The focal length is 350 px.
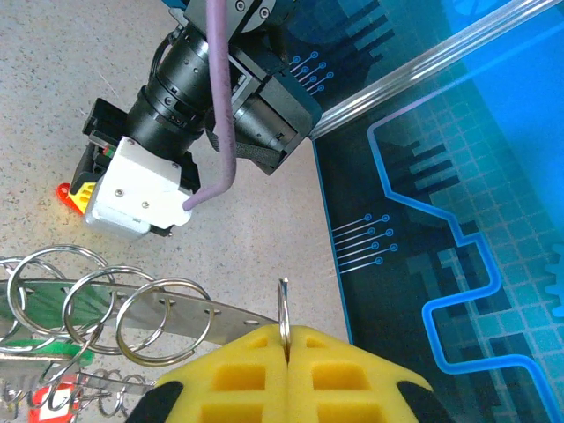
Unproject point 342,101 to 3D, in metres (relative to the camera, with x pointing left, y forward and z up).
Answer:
(-0.161, 0.942, 0.310)

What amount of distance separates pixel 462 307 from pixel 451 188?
24.5 centimetres

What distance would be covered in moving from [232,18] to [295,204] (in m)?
0.517

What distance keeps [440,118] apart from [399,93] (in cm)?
14.4

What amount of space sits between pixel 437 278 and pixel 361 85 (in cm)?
52.7

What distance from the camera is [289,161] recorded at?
2.571 ft

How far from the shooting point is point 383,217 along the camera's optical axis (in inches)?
31.05

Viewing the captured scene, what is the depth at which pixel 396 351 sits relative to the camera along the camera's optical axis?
669mm

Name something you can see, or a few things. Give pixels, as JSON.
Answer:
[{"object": "keyring", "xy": [159, 310]}]

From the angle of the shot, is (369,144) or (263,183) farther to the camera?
(369,144)

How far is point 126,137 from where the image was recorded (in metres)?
0.272

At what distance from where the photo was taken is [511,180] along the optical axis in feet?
2.145

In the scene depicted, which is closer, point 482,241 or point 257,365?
point 257,365

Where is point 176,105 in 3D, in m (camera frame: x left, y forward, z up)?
(0.082, 0.265, 0.085)

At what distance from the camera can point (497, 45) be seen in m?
0.770

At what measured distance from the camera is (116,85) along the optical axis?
1.430 ft

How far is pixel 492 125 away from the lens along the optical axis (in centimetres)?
71.3

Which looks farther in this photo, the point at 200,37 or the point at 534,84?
the point at 534,84
